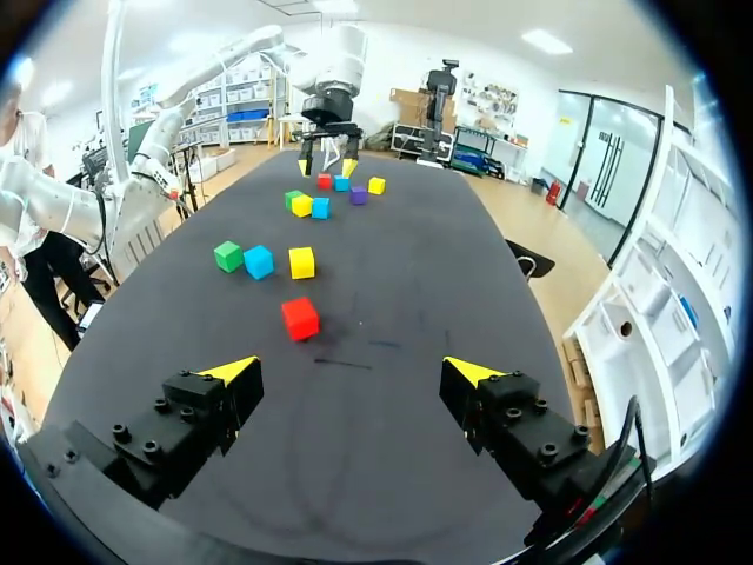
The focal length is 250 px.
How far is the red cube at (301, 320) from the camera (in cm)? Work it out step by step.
Physical span ≈ 4.1 cm
Endpoints: (296, 300), (306, 338)
Span in the image = sqrt((306 - 296)^2 + (338 - 300)^2) = 39 px
Distance = focal length * physical span / span in the image = 250 * 4.1 / 39 = 26.3 cm
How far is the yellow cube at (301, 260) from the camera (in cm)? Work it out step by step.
Physical span ≈ 3.9 cm
Endpoints: (301, 249), (303, 278)
Span in the image = sqrt((303 - 301)^2 + (278 - 249)^2) = 29 px
Distance = focal length * physical span / span in the image = 250 * 3.9 / 29 = 33.6 cm
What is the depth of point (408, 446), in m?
0.18
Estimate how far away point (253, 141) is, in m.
4.02
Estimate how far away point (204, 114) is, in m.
3.56
